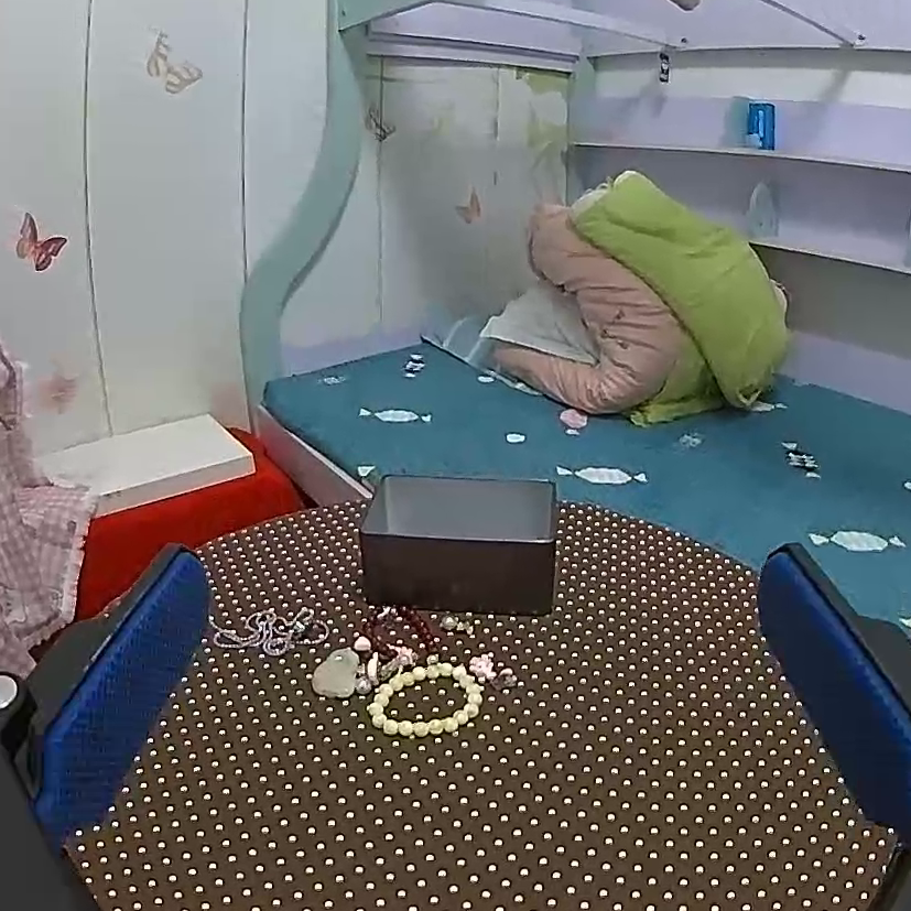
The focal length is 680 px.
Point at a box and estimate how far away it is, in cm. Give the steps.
Pixel: (444, 544)
Opposite edges: (361, 540), (555, 548)
Size in pixels = sqrt((555 - 361)**2 + (548 - 540)**2) = 194 px
Physical size ~ 14.0 cm
Distance from the camera = focal length * physical size / size in pixels = 680 * 14.0 / 194 = 49.1 cm
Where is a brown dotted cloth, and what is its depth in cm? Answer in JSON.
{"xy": [628, 867], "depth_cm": 27.0}
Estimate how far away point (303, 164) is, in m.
1.66
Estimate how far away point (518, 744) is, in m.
0.36
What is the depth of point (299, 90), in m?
1.60
